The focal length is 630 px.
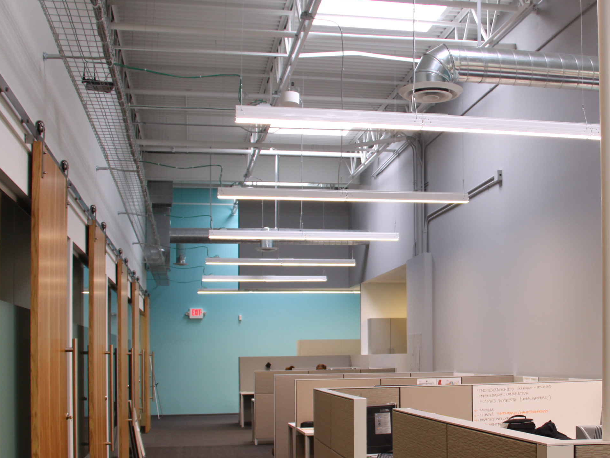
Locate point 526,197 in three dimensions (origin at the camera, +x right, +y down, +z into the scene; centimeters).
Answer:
(241, -34, 682)

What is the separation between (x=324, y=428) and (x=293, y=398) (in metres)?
3.75

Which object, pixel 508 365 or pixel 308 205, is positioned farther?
pixel 308 205

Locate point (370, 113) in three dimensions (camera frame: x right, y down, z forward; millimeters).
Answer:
(463, -811, 4417)

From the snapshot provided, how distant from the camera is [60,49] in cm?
354

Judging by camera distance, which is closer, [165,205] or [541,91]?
[541,91]

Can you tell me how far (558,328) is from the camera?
6.11m

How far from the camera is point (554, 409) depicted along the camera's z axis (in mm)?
4933

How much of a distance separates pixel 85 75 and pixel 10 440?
283 centimetres

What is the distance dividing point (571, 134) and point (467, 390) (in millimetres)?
2100

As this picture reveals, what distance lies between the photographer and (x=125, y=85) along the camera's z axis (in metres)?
8.45

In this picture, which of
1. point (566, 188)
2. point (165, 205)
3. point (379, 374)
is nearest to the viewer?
point (566, 188)

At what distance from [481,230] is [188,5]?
436 cm

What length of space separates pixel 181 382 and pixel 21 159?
1209 centimetres

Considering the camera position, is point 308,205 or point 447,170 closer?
point 447,170

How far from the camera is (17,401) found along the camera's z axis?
3.31m

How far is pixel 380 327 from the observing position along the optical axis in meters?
12.5

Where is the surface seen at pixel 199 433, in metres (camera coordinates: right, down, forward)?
(-1.90, 3.67, 11.20)

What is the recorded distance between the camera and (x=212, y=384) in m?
14.7

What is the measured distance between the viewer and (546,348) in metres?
6.26

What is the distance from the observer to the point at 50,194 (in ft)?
11.6

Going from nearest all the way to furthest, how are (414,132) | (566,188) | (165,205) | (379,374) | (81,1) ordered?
(81,1)
(566,188)
(379,374)
(414,132)
(165,205)

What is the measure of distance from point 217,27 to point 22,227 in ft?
15.5
